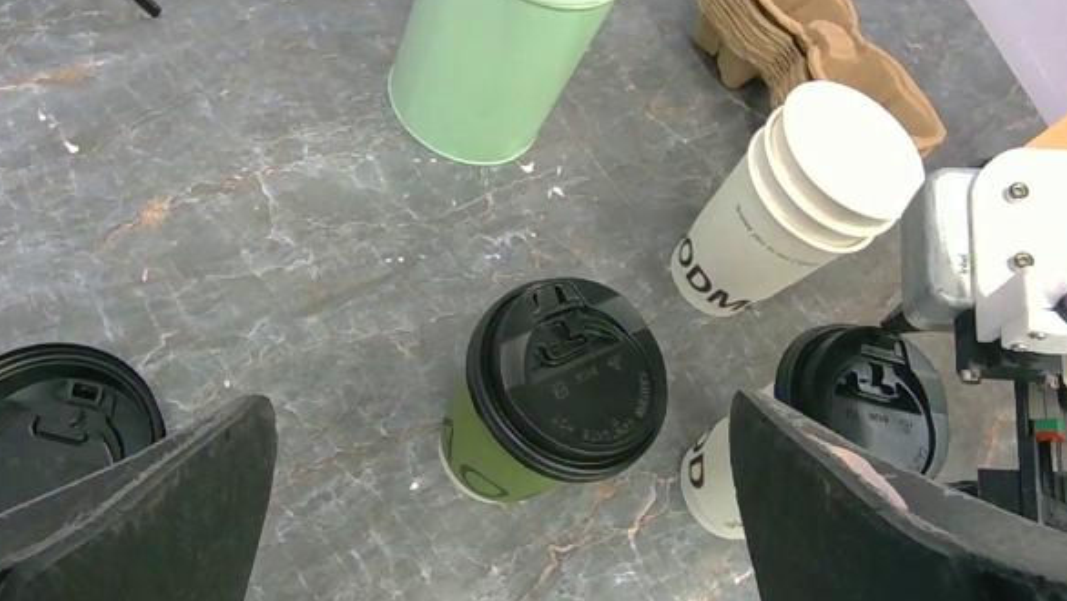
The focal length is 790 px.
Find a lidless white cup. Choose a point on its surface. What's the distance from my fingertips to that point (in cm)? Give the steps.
Where the fingertips would meet: pixel (499, 412), depth ≈ 14.9 cm
Lidless white cup: pixel (822, 184), depth ≈ 39.3 cm
Forward = object depth - fingertip depth = 39.3 - 14.9 = 24.4 cm
Right of the fingertips ≈ 15.8 cm
Down from the fingertips ≈ -8.3 cm
Total distance = √(forward² + right² + down²) = √(24.4² + 15.8² + (-8.3)²) = 30.2 cm
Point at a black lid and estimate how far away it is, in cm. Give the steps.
Location: (563, 365)
Edges: (501, 298), (636, 456)
Apparent size = √((636 - 501)² + (456 - 298)²) = 208 px
Physical size ≈ 8.5 cm
Depth = focal length × physical size / apparent size = 790 × 8.5 / 208 = 32.3 cm
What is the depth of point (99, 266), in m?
0.396
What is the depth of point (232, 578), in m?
0.125
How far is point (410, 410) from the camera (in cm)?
42.0
